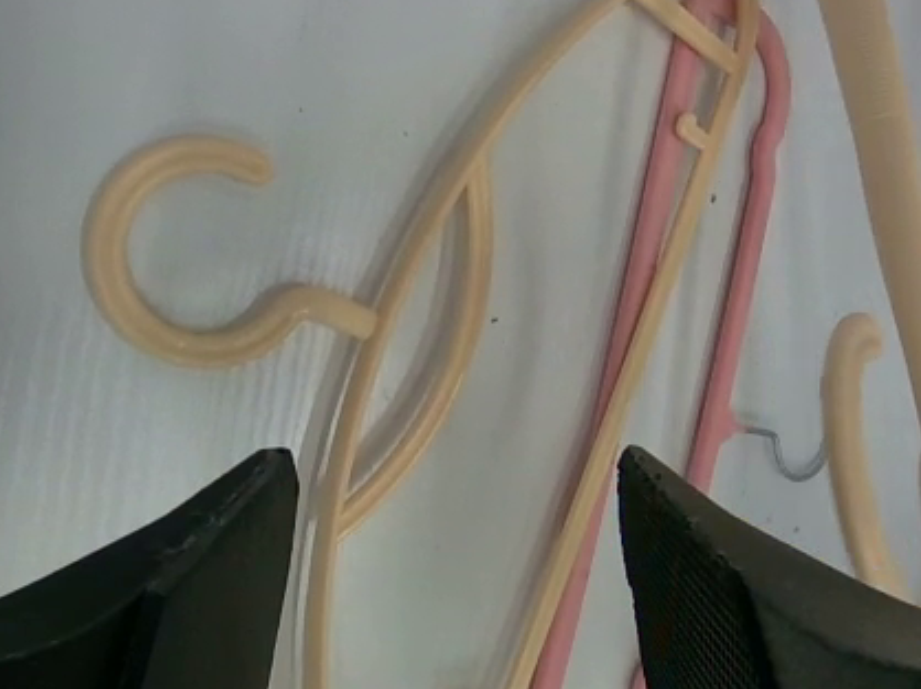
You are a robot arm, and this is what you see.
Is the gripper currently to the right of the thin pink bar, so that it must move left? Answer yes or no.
no
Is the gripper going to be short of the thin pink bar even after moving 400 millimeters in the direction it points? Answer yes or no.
no
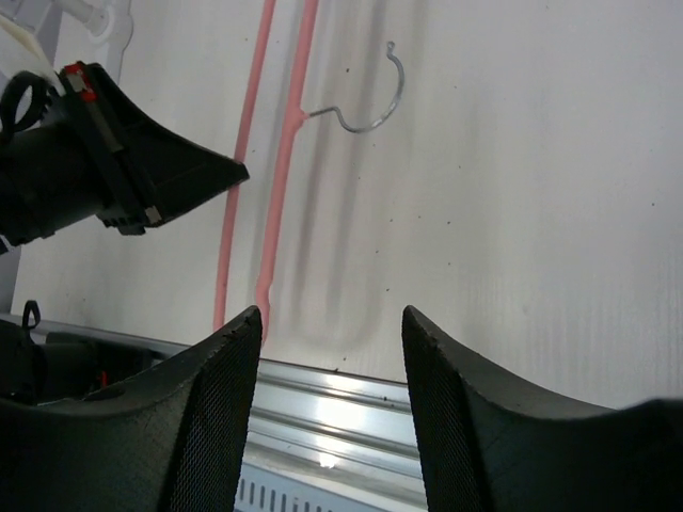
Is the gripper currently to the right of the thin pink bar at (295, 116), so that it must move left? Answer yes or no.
yes
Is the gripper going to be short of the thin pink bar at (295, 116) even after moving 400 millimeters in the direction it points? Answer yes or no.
no
